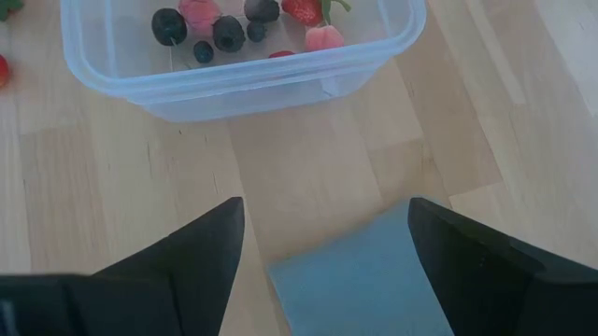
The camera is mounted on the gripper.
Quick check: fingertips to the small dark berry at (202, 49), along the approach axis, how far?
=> 14.1 cm
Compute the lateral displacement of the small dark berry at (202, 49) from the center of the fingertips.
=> left by 8.2 cm
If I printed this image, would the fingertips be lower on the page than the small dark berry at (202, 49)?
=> yes
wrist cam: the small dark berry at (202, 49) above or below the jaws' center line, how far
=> up by 5.9 cm
